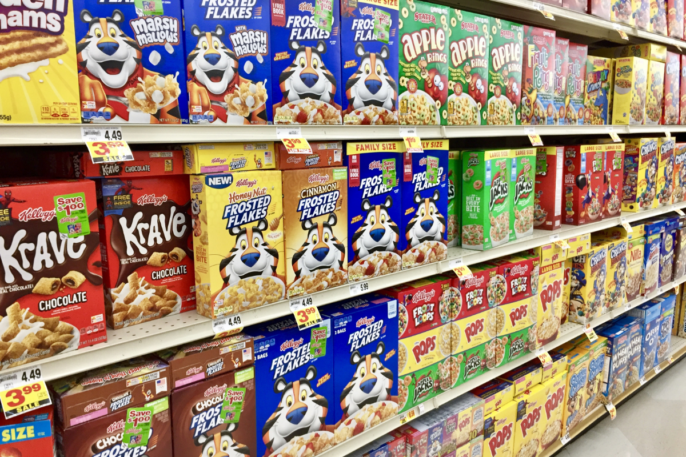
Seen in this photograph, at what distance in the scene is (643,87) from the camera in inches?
110

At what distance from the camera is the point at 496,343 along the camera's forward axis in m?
2.15

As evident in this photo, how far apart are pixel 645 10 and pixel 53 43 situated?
2.97m

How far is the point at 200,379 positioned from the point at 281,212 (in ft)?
1.63

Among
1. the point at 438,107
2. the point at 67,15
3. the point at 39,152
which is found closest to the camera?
the point at 67,15

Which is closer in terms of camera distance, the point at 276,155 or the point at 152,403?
the point at 152,403

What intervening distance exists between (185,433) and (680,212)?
355 cm

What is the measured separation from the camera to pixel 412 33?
1676 mm

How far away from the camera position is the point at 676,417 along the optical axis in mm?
3061

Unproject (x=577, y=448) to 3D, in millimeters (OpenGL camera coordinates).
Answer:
(1313, -1233, -2736)

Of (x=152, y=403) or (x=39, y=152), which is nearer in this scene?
(x=152, y=403)

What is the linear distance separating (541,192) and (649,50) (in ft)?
4.07

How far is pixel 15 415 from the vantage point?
0.99 m

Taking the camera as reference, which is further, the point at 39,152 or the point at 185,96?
the point at 39,152

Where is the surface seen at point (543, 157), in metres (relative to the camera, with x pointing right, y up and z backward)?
(1.01, 0.36, -2.45)

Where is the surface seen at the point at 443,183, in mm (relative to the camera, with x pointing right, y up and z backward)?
(384, 174, -1865)

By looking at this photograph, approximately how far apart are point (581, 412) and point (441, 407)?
116cm

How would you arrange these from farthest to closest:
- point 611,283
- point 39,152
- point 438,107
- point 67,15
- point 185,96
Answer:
1. point 611,283
2. point 438,107
3. point 39,152
4. point 185,96
5. point 67,15

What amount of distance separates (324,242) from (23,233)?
791mm

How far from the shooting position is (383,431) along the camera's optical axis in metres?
1.76

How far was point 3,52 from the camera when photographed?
0.94 metres

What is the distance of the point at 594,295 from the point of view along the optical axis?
2680mm

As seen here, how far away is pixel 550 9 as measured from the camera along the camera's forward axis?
2.13 metres
